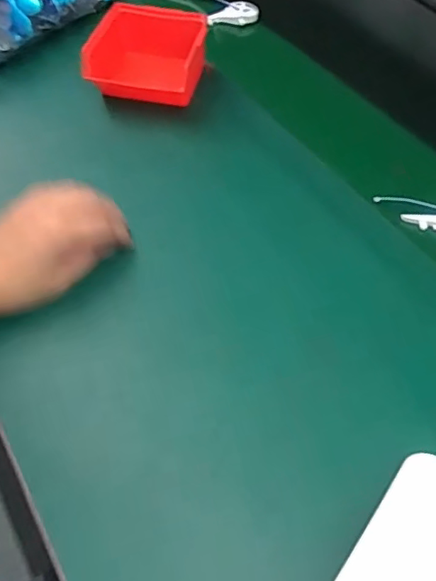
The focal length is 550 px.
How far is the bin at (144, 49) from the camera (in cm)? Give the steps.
Endpoints: (80, 54), (204, 54)
Actual span ≈ 15.1 cm
Span in the image = 204 - 80 = 124 px
Depth = focal length × actual span / span in the image = 550 × 15.1 / 124 = 67.0 cm
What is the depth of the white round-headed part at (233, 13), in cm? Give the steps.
Endpoints: (207, 16), (259, 16)
Actual span ≈ 7.8 cm
Span in the image = 259 - 207 = 52 px
Depth = focal length × actual span / span in the image = 550 × 7.8 / 52 = 82.5 cm
